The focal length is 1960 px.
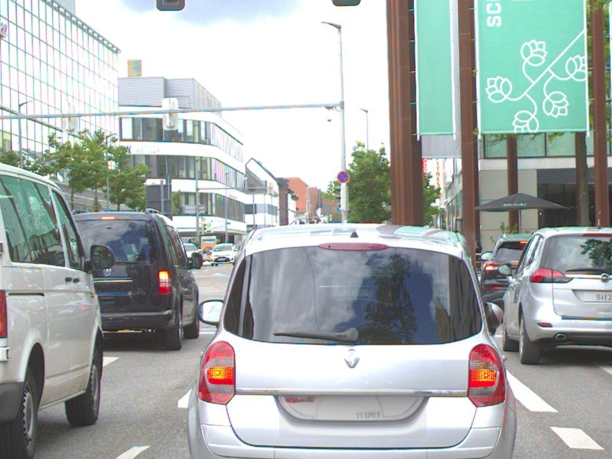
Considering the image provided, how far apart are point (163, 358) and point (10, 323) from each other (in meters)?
12.4

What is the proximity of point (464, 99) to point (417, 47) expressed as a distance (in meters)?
2.27

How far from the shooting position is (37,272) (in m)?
12.4

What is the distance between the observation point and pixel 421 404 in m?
9.26

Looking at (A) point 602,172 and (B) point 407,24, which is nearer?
(A) point 602,172

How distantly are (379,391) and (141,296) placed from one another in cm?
1632

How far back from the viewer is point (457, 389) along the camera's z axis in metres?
9.32

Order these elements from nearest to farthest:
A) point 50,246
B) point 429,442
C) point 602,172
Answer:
point 429,442, point 50,246, point 602,172

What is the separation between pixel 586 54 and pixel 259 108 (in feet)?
35.8

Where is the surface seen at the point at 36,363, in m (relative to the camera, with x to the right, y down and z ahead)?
(-1.65, 0.82, 12.12)

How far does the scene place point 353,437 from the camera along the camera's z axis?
30.4 ft

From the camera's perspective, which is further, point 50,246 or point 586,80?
point 586,80

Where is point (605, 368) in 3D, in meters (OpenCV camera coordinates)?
(3.50, 1.61, 22.70)

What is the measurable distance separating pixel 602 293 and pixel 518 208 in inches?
2161

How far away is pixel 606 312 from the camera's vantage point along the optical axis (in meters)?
22.5

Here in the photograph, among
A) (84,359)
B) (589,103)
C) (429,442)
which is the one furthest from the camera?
(589,103)

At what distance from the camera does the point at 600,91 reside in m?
64.0

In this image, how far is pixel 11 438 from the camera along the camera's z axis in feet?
39.7

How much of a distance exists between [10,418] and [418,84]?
5307cm

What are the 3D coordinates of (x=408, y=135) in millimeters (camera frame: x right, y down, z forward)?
(4102, -3754, 78126)

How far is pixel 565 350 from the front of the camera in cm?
2340

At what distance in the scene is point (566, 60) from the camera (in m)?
64.0

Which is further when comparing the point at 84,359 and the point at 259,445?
the point at 84,359
